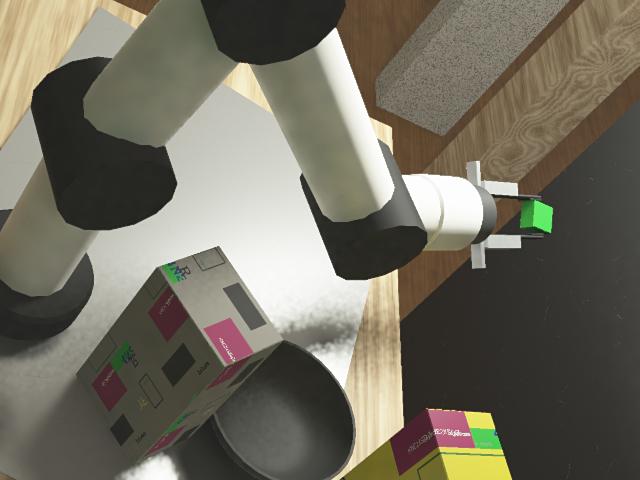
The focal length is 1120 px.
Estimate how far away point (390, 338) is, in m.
1.201
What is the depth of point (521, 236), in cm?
119.0
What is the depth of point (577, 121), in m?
2.635
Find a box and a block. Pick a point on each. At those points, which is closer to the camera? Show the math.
Box: pixel (177, 353), depth ≈ 86.5 cm
Block: pixel (536, 217), depth ≈ 121.1 cm
Comparison: 86.5 < 121.1
Answer: box
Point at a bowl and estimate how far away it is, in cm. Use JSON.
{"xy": [288, 419], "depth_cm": 105.6}
